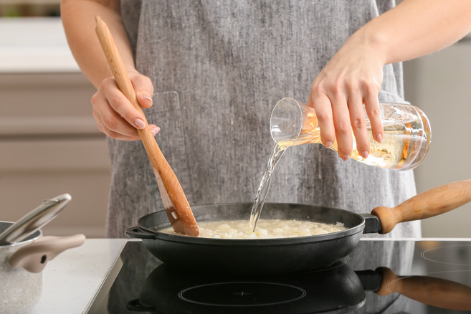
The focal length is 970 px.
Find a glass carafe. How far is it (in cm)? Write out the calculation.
Pixel: (383, 154)
Opposite edges: (269, 121), (430, 141)
Apparent size = √((430 - 269)² + (141 - 121)²) = 162 px
Real size ≈ 20.3 cm
Depth = focal length × real size / apparent size = 970 × 20.3 / 162 = 121.5 cm
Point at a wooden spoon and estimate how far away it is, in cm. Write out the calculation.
Pixel: (149, 143)
Opposite edges: (95, 16), (194, 236)
Apparent size = √((194 - 95)² + (236 - 16)²) = 241 px
Real size ≈ 28.9 cm
Depth = focal length × real size / apparent size = 970 × 28.9 / 241 = 116.3 cm
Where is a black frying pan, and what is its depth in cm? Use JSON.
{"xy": [289, 247], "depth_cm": 102.7}
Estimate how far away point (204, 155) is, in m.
1.458
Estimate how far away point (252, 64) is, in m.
1.438
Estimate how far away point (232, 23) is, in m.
1.436
